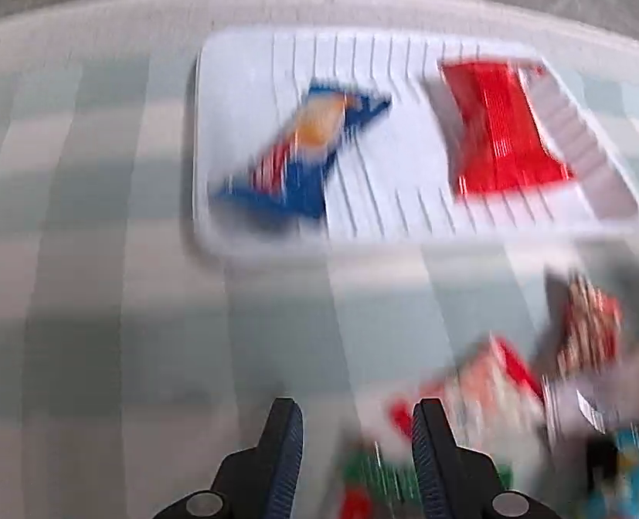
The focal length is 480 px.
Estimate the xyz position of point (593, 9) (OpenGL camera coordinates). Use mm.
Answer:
(244, 237, -343)

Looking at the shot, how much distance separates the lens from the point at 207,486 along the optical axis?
0.179 metres

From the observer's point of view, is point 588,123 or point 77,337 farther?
point 588,123

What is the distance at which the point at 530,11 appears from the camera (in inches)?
13.66

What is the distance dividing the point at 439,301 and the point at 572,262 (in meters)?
0.101

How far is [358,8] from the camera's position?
0.324 m

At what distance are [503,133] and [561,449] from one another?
0.187 metres

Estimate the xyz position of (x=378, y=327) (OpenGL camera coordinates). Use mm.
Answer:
(28, -33, -230)

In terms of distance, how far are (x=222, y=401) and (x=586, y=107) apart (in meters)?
0.392

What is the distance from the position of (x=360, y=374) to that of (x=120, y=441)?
0.113m

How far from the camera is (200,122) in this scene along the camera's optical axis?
25.6 cm

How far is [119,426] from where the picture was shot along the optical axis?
18.9 centimetres

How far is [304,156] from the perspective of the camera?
237 mm

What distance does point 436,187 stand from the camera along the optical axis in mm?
287

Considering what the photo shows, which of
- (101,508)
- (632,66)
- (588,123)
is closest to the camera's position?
(101,508)

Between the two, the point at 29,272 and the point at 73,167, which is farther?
the point at 73,167

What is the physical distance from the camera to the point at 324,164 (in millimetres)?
249

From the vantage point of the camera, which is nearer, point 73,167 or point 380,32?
point 73,167

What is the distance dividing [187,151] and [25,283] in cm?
12.5

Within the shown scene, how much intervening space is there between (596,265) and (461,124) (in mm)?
138

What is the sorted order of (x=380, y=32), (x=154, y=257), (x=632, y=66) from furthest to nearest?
1. (x=632, y=66)
2. (x=380, y=32)
3. (x=154, y=257)

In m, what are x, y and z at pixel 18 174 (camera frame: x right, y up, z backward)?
(-0.195, 0.058, -0.263)

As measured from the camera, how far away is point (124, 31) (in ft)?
1.001
